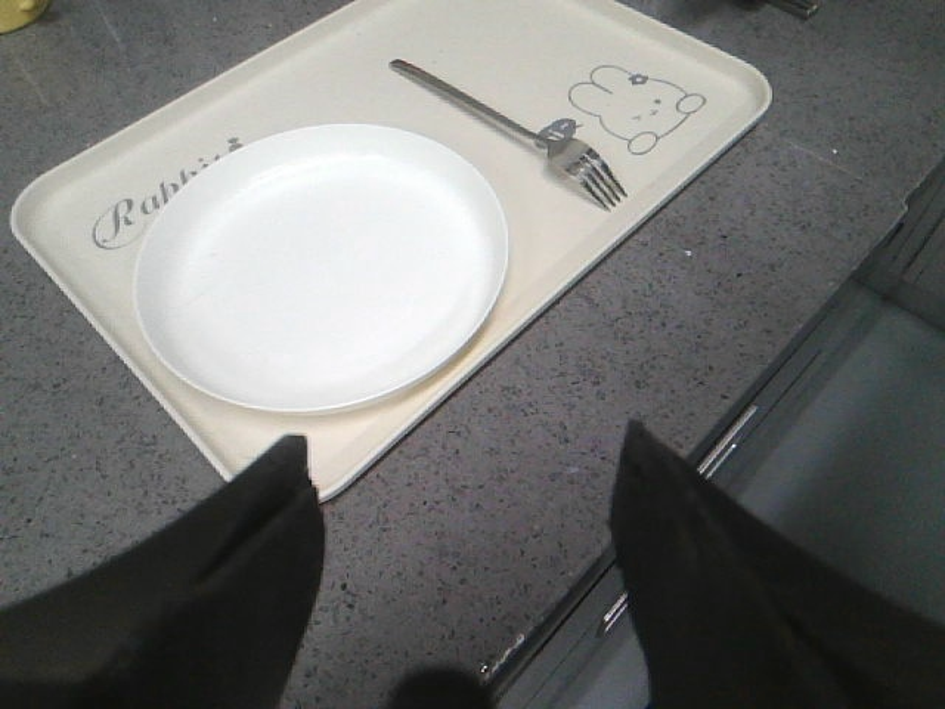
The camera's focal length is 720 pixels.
how wide would u say the plate at x=327, y=265 is
Answer in inches. No need to be exact. Just the number.
Answer:
7
Tell me the distance from the camera to the plate at x=327, y=265. Answer in inches. No need to be exact. Just the number.
Answer:
15
How far off is the shiny silver fork at x=572, y=158 from whoever took this picture (inches)? No need to be exact. Just the number.
Answer:
16
